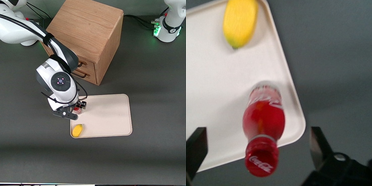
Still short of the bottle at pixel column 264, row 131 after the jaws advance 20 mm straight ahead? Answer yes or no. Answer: yes
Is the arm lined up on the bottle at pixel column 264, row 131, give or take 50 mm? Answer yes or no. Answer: yes
